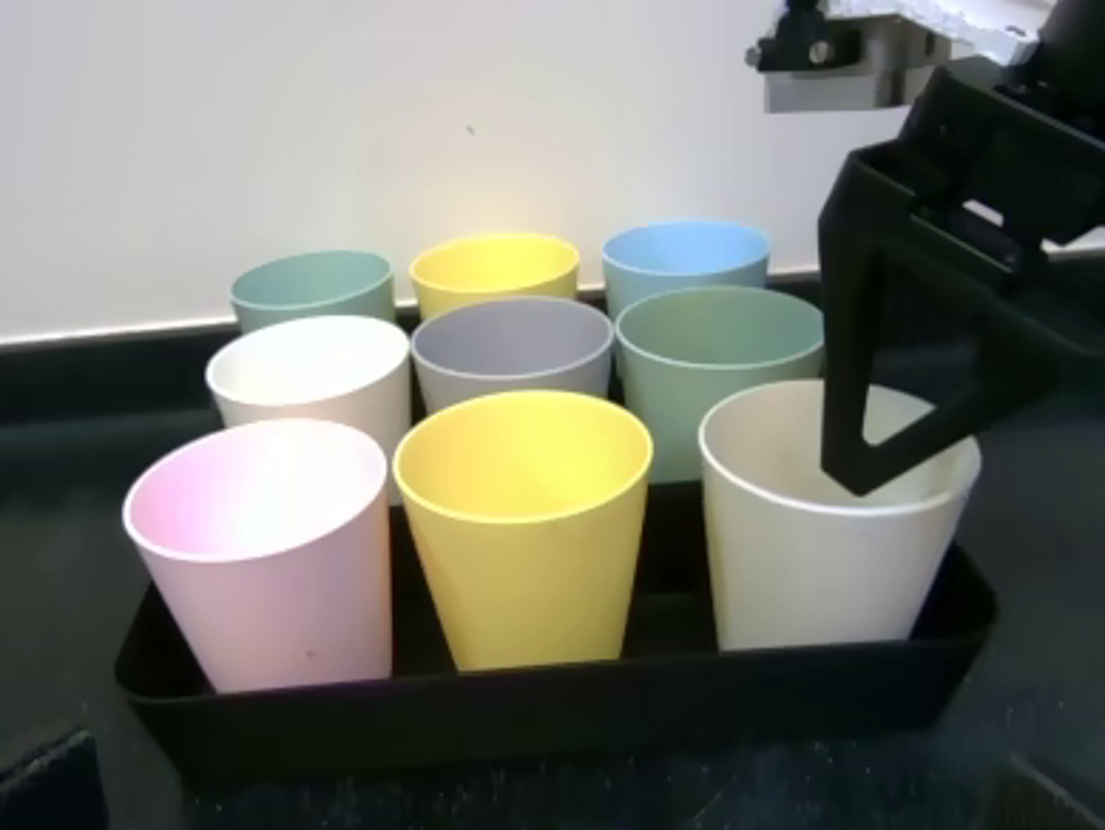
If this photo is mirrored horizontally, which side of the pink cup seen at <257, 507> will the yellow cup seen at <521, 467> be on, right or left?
left

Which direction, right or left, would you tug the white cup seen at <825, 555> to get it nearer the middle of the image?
left

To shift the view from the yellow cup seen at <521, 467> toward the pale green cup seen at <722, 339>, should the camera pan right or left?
right

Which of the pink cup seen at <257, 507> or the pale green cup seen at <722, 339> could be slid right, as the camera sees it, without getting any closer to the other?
the pale green cup

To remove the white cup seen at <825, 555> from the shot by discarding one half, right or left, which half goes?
right

